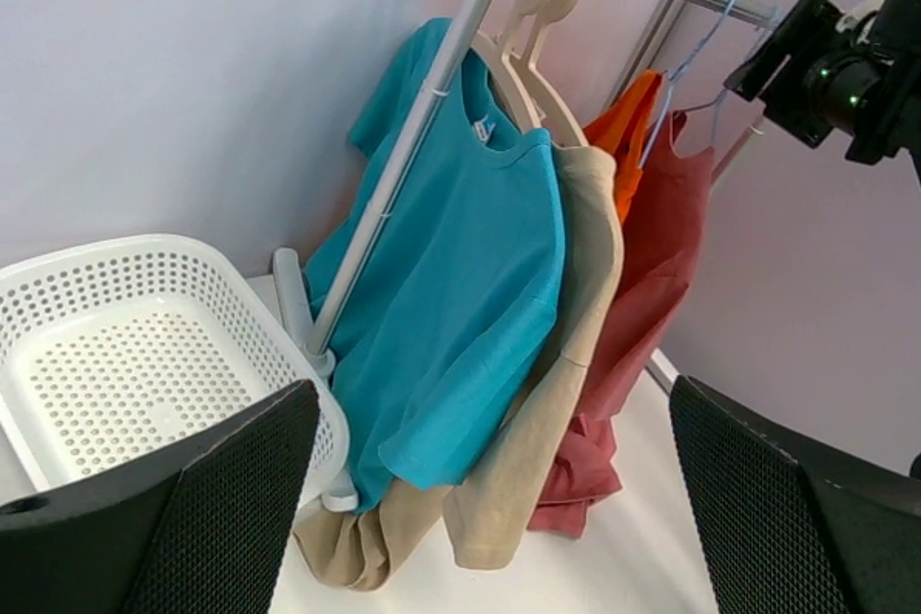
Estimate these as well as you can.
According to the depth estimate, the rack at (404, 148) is 500mm from the camera.
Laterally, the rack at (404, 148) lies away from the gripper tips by 75mm to the left.
